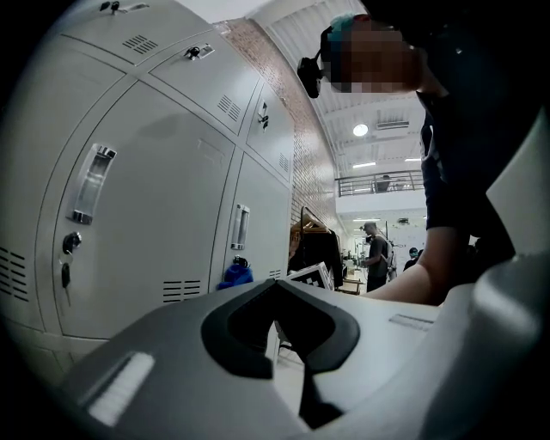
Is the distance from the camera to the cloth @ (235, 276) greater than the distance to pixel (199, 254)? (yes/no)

yes

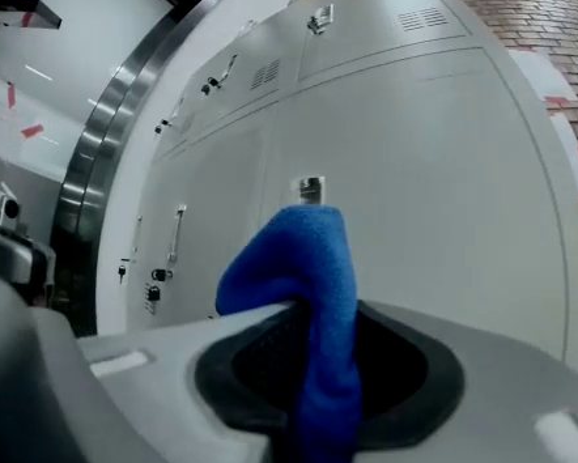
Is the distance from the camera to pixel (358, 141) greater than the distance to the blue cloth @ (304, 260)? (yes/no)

yes

